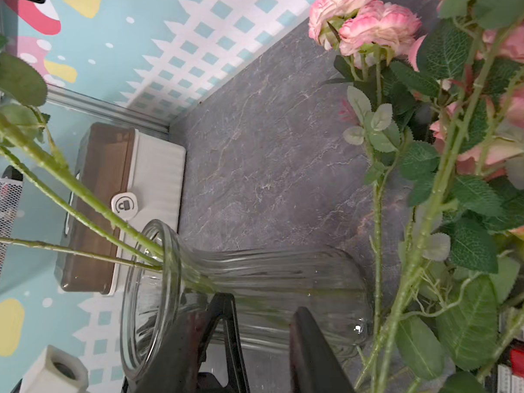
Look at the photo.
In a straight line, how far is the vase @ <276, 281> from the fingertips in centimetres? Round it.

16 cm

lateral delta fingertips to the stem @ <417, 381>
Use centimetres. Round it.

Right: 14 cm

If the gripper moves 10 cm in the direction it points, is it still short of the stem @ <417, 381>, or not?

No

